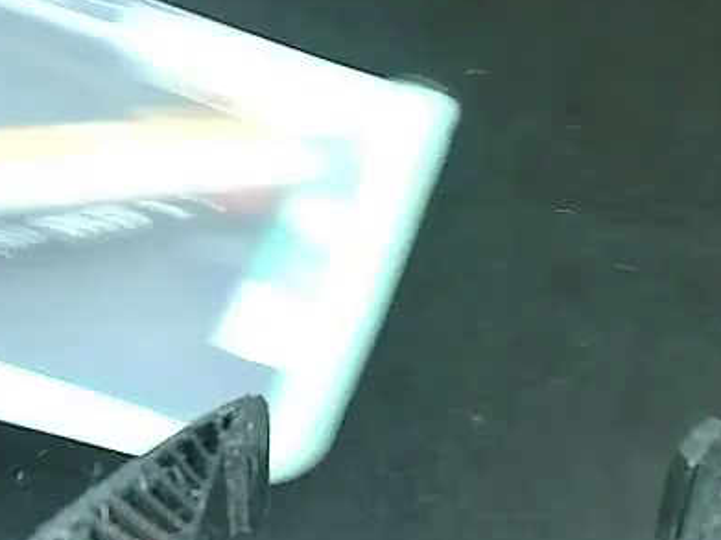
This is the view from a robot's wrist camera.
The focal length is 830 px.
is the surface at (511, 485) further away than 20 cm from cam yes
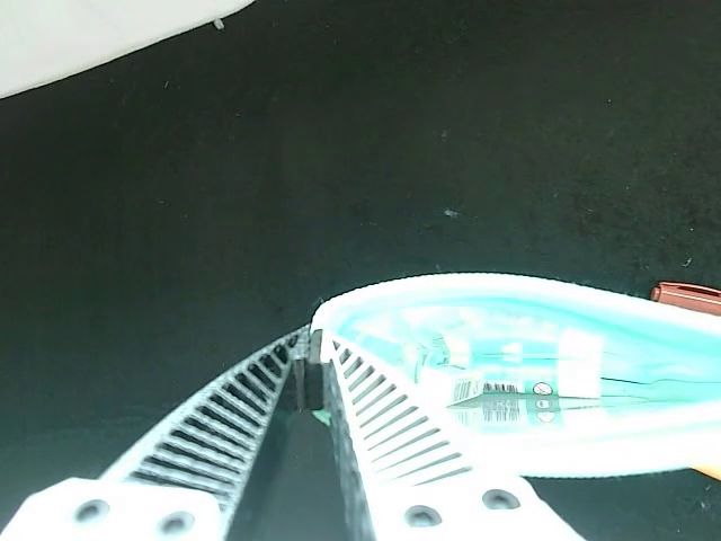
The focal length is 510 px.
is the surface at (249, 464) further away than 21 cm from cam no
